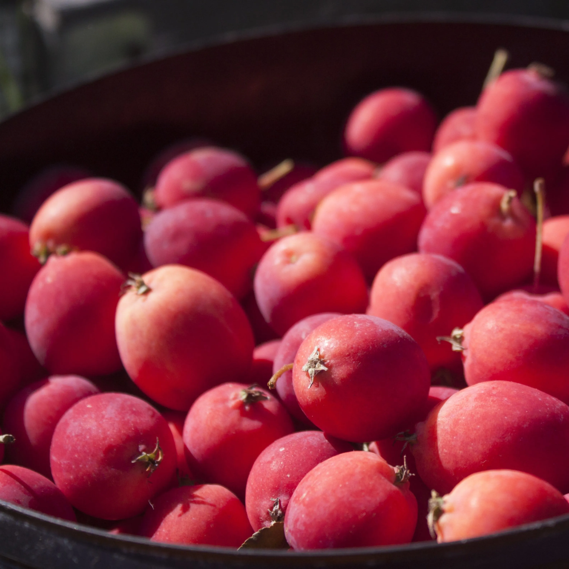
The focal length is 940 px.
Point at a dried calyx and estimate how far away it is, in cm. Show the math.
Pixel: (434, 512)
Edges: (432, 537), (436, 492)
Size in the image = √((436 − 432)² + (537 − 492)²) = 45 px
True size ≈ 1.1 cm
Depth = focal length × true size ÷ size in the image = 940 × 1.1 ÷ 45 = 23.0 cm
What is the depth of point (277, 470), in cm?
25.4
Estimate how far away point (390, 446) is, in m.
0.261
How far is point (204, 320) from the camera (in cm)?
28.5
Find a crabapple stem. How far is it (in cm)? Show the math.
Pixel: (538, 229)
Edges: (536, 292), (540, 178)
Size in the image = √((540 − 536)² + (292 − 178)²) = 114 px
True size ≈ 3.7 cm
Depth = focal length × true size ÷ size in the image = 940 × 3.7 ÷ 114 = 30.5 cm
